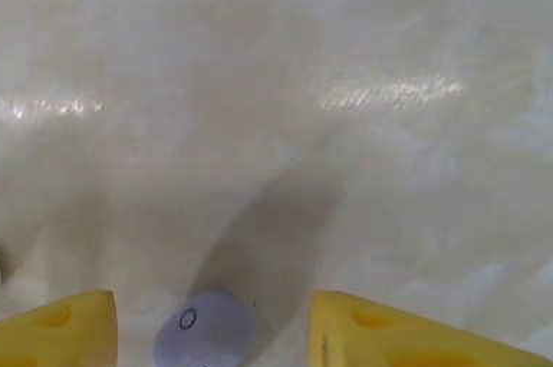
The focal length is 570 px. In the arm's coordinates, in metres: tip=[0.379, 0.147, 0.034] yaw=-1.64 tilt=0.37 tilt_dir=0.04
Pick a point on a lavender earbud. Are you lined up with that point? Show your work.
Lavender earbud: at (200, 337)
Spot straight below the gripper: (217, 264)
Error right in the image ~ -0.003 m
Error up in the image ~ -0.011 m
Image right, in the arm's axes = (cos(yaw), sin(yaw)) = (cos(-1.64), sin(-1.64)) = (-0.069, -0.998)
Image up, in the arm's axes = (-sin(yaw), cos(yaw)) = (0.998, -0.069)
Move = error right * image right + error up * image up = -0.003 * (-0.069, -0.998) + (-0.011) * (0.998, -0.069) = (-0.011, 0.004) m
New position = tip + move = (0.379, 0.147) + (-0.011, 0.004) = (0.368, 0.151) m
Length of the move = sqrt((-0.011)**2 + 0.004**2) = 0.012 m
Lined up (within 0.02 m)? 0.012 < 0.02, so yes
